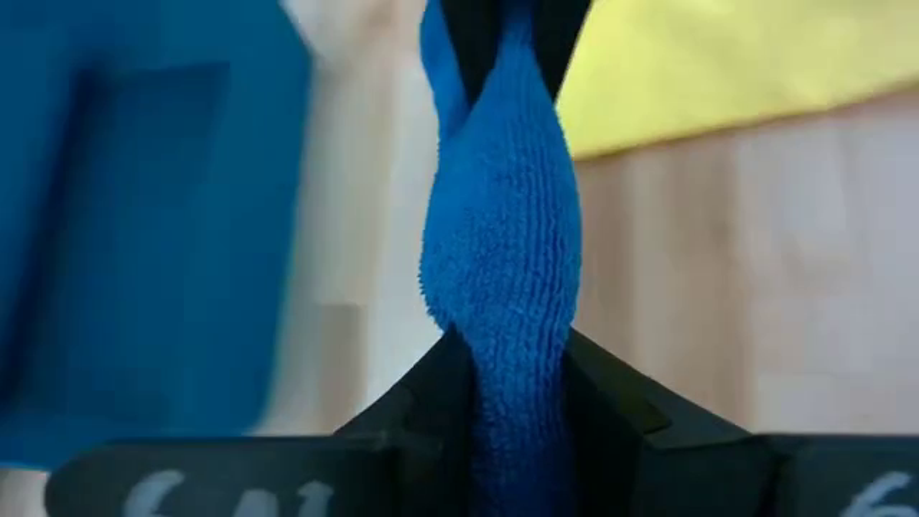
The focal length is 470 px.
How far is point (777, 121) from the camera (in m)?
0.21
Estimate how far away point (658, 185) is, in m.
0.22
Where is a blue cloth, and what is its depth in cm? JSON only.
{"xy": [503, 230], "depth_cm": 10.1}
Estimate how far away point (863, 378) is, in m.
0.18
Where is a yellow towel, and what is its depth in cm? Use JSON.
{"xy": [691, 66], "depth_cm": 22.6}
